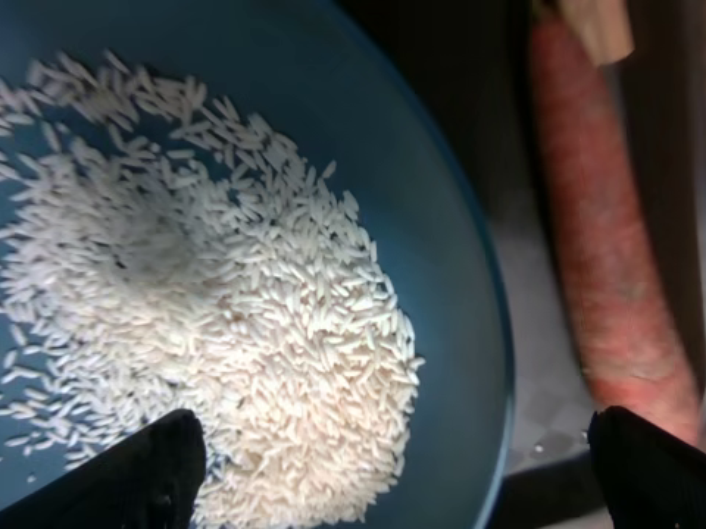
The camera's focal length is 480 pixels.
(1) How far from the camera would you say pixel (106, 469) is, in centimetres? Roughly is fine.
Solution: ~7 centimetres
(2) What's the distance from my viewpoint to pixel (284, 356), in centimetres? Roughly is fine.
Solution: ~13 centimetres
(3) i need the depth for pixel (594, 200)
Report lengths in centimetres. Roughly is fine.
Solution: ~11 centimetres
(4) Compute the depth of pixel (81, 321) in camera coordinates. Report lengths in centimetres. Roughly is fine.
Solution: ~14 centimetres
(5) How far does the camera sit from pixel (489, 203), in centimetres? Roughly is fine.
Solution: ~13 centimetres
(6) camera to pixel (280, 269) distance pls
Report lengths in centimetres. Roughly is fine.
Solution: ~13 centimetres
(7) Now find how far pixel (280, 269) is from pixel (594, 200). Report lengths in centimetres. Roughly is fine.
Solution: ~8 centimetres
(8) Quick one: depth of pixel (396, 388), in centimetres? Roughly is fine.
Solution: ~13 centimetres
